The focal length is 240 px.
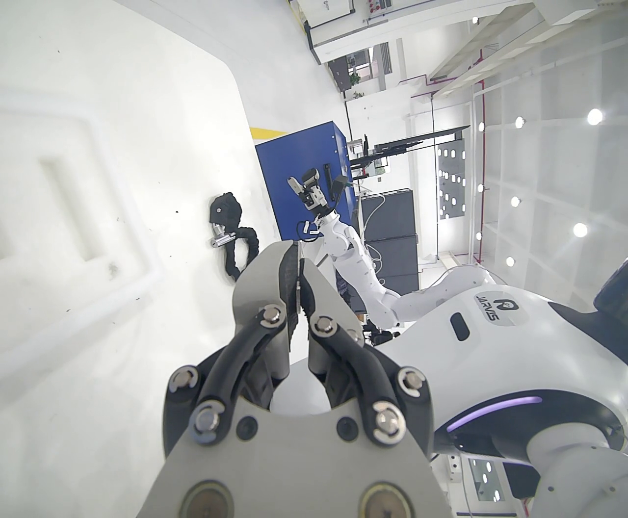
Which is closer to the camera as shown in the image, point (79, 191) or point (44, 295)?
point (44, 295)

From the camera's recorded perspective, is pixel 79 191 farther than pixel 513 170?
No

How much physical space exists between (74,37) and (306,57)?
17.153ft

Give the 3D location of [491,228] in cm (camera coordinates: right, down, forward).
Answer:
(491.2, -89.0, 581.9)

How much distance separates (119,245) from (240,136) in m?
0.48

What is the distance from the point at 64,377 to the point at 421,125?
789.8 cm

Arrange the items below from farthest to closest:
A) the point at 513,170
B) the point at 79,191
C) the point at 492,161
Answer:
the point at 492,161, the point at 513,170, the point at 79,191

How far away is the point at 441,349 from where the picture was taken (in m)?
0.41

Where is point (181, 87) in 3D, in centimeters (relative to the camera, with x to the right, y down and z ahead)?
(-21.7, -32.1, 41.1)

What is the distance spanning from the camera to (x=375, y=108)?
20.292ft

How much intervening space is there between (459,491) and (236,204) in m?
4.63

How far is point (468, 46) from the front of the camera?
15.153 ft

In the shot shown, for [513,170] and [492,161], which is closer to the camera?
[513,170]

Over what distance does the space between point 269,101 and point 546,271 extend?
584.3 cm

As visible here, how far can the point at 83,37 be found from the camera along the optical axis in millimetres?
247

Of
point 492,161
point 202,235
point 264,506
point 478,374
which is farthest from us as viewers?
point 492,161

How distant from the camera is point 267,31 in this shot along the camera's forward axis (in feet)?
8.69

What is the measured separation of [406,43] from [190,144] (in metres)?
7.56

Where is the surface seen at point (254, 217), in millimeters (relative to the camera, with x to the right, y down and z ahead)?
(-120, -122, 623)

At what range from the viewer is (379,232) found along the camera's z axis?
12.457 ft

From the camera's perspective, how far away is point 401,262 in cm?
383.1

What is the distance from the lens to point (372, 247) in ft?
12.73

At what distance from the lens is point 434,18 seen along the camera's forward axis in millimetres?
3696
